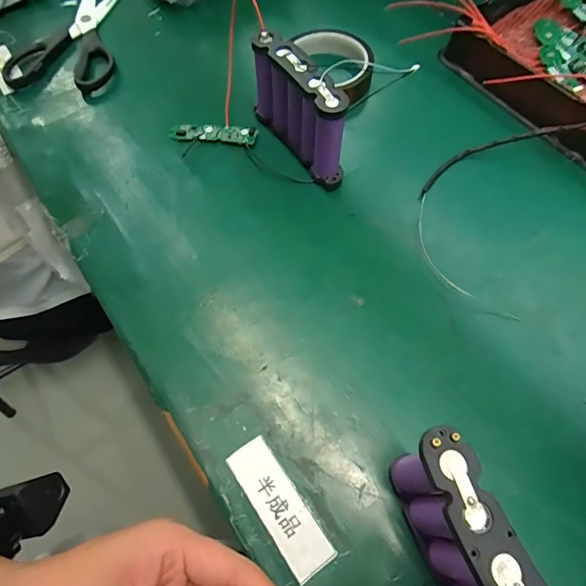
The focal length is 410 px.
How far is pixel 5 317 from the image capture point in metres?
0.764

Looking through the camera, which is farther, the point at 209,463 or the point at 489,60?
the point at 489,60

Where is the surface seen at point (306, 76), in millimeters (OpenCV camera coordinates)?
(10, -163, 310)

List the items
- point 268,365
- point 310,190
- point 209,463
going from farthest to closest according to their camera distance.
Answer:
point 310,190, point 268,365, point 209,463

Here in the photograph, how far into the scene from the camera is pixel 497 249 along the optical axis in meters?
0.332

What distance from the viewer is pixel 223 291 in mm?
319

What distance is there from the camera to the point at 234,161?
0.378 metres

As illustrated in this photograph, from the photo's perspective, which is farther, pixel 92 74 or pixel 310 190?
pixel 92 74

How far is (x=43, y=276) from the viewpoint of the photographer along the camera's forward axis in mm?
682

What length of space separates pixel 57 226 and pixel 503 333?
0.364 metres

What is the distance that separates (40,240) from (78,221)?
0.299m

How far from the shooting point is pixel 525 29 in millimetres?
443

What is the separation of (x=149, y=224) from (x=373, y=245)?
0.614 ft

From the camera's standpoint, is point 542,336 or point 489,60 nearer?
point 542,336

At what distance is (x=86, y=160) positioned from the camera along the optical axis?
37.7 cm

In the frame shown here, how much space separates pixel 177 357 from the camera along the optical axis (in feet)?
0.962

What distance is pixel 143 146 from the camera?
0.385 m

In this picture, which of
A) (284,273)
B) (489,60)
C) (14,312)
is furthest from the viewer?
(14,312)

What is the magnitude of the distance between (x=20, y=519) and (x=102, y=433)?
925mm

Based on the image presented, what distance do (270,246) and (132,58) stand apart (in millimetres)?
288

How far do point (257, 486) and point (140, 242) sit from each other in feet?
0.684

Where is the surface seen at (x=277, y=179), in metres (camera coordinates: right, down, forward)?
(-0.014, -0.101, 0.366)

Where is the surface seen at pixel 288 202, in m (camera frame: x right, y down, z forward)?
(-0.004, -0.079, 0.358)
